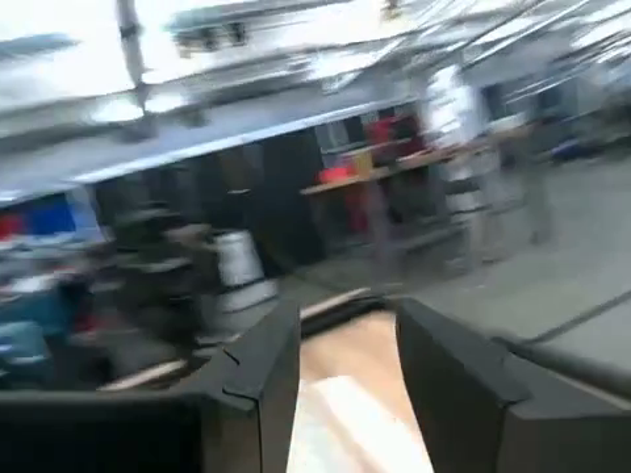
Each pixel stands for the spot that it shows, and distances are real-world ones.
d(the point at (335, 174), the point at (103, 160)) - 2.01 m
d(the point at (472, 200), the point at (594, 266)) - 1.08 m
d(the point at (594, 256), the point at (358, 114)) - 2.28 m
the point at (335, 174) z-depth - 3.53 m
